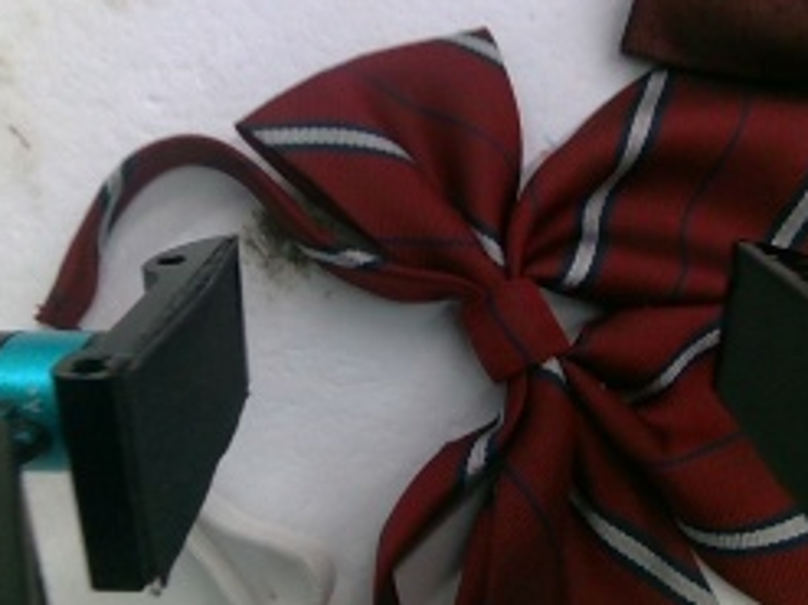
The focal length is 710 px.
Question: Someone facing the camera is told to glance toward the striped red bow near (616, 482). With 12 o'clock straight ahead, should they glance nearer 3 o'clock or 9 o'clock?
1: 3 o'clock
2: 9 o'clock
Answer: 2

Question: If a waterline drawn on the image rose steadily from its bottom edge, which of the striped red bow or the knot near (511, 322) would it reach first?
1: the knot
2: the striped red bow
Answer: 2

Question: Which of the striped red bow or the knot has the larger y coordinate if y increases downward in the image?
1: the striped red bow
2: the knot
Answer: 1

